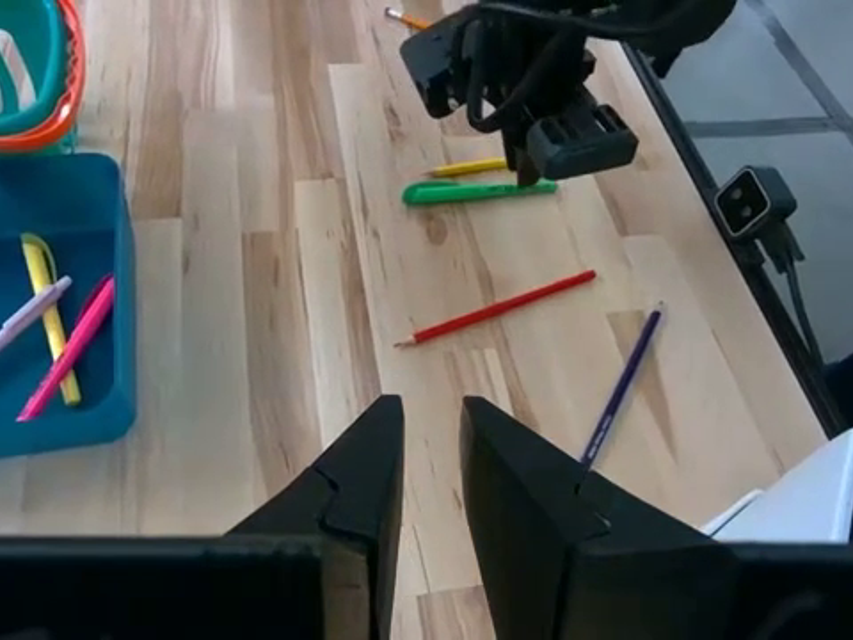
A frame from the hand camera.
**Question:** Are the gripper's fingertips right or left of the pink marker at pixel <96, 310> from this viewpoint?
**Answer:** Right

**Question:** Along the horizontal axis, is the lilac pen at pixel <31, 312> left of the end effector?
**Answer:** Yep

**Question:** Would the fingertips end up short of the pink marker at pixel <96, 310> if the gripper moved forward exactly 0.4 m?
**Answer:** Nope

